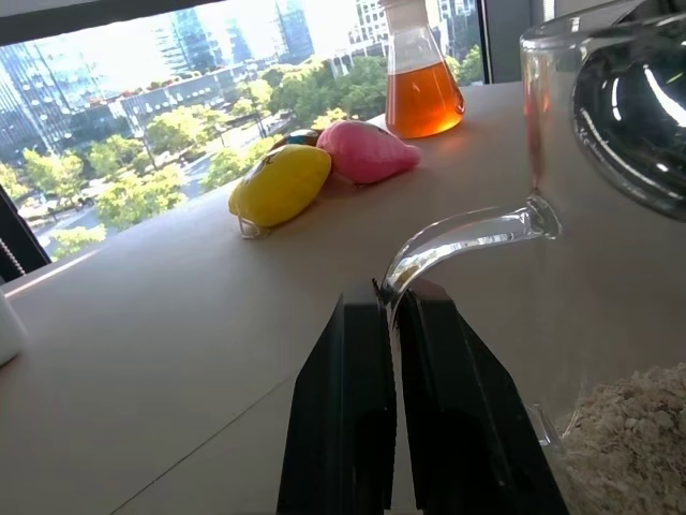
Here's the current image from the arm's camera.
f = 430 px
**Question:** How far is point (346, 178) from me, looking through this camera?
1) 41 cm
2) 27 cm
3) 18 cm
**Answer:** 1

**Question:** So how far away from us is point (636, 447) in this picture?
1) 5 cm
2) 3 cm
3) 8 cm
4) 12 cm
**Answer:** 4

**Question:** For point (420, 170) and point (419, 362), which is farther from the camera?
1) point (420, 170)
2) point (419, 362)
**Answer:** 1

